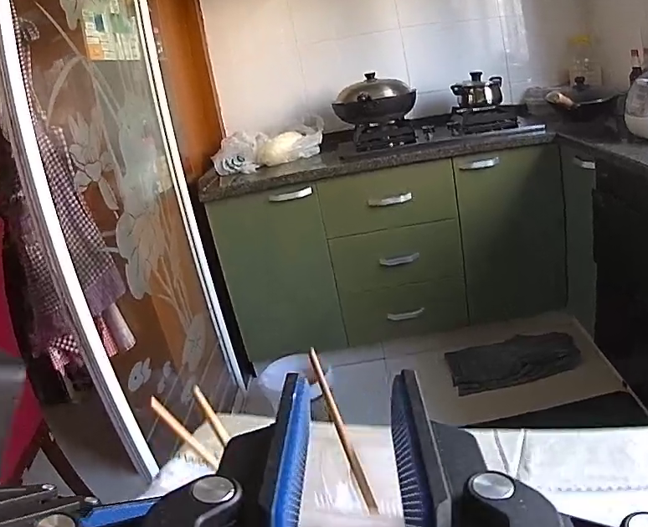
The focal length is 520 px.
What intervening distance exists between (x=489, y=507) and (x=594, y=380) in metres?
1.75

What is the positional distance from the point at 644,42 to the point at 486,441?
1.87 m

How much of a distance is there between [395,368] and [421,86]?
117.8 centimetres

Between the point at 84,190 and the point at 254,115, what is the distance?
124.6cm

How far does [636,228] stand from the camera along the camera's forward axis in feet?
3.90

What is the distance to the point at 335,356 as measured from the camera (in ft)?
6.59

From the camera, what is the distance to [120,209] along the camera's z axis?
1.22 m

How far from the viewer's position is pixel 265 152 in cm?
190.6

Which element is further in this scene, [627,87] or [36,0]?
[627,87]

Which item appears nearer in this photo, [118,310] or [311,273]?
[118,310]

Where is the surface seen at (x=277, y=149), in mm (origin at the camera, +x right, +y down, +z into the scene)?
(-175, -426, 1900)

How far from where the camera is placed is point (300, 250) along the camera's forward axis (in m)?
1.82

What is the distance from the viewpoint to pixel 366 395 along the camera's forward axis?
1812 mm

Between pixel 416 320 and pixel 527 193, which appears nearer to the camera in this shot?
pixel 527 193

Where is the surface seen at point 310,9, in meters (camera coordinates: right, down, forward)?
(-0.066, -1.081, 2.015)

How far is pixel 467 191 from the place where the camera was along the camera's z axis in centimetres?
171.8

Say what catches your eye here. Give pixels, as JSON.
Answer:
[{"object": "glass sliding door", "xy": [80, 183]}]

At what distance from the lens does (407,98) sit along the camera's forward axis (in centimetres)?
181.4
